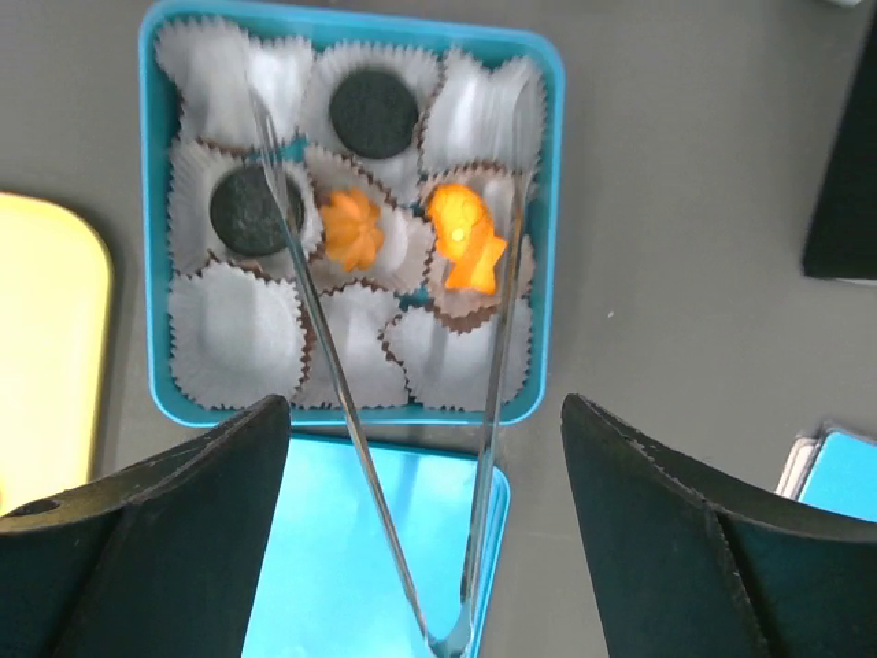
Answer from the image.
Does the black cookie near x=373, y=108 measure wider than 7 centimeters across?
no
